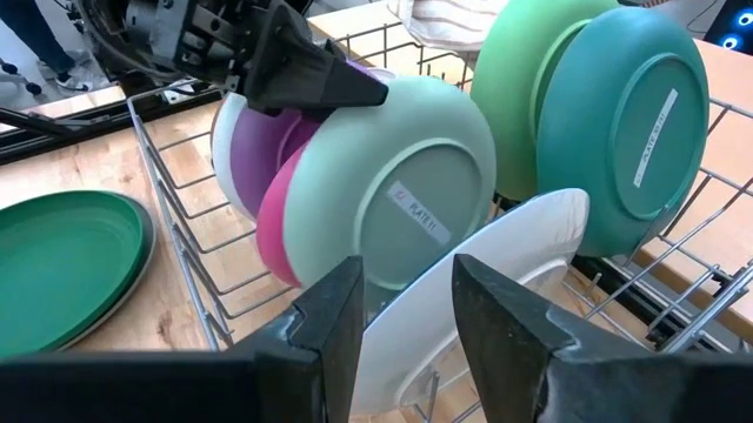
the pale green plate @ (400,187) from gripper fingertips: 6 inches
